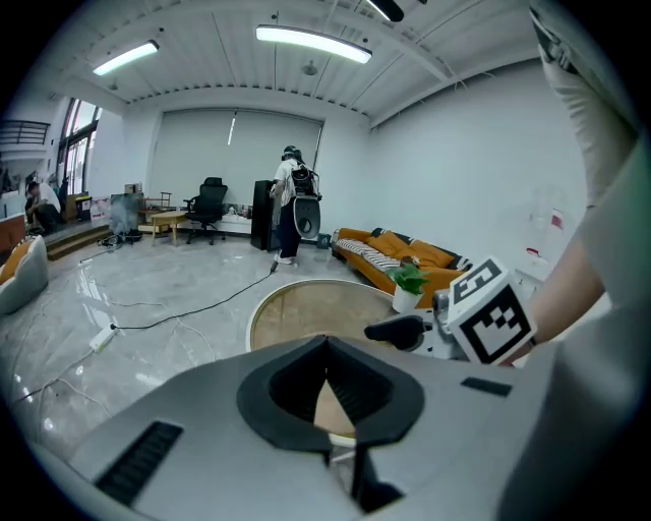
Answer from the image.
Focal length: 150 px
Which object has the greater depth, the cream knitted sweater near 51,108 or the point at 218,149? Not in this picture
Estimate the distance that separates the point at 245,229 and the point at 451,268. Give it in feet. Approximately 11.0 feet
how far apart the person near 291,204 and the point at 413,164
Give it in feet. Approximately 6.2 feet
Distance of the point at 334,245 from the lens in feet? Approximately 8.7 feet
